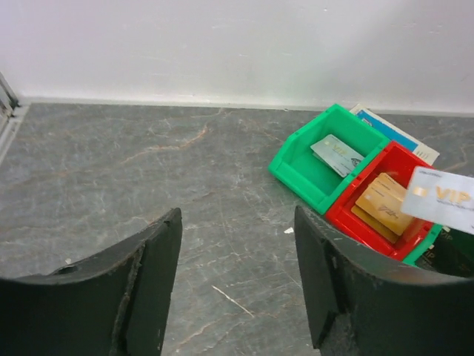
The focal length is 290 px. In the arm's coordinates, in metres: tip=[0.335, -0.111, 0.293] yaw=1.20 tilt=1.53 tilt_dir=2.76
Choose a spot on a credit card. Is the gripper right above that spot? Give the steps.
Credit card: at (438, 196)
Going straight down, the gripper lands at: (213, 330)
Error right in the picture ≈ 0.200 m
Error up in the picture ≈ 0.077 m
Picture right, in the arm's axes = (cos(yaw), sin(yaw)) = (cos(1.20), sin(1.20)) = (0.362, 0.932)
Picture up, in the arm's axes = (-sin(yaw), cos(yaw)) = (-0.932, 0.362)
Move = error right × picture right + error up × picture up = 0.200 × (0.362, 0.932) + 0.077 × (-0.932, 0.362) = (0.001, 0.214) m
Goal = tip + move = (0.335, -0.111) + (0.001, 0.214) = (0.336, 0.103) m
Distance to move = √(0.001² + 0.214²) = 0.214 m
Lined up (within 0.02 m)? 0.214 ≥ 0.02, so no
